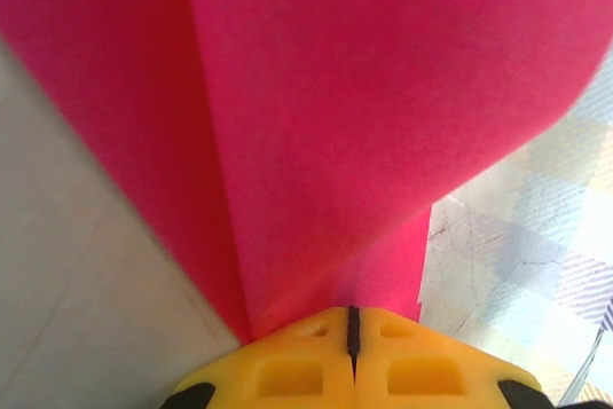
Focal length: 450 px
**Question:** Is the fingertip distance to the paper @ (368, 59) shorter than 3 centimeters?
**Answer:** No

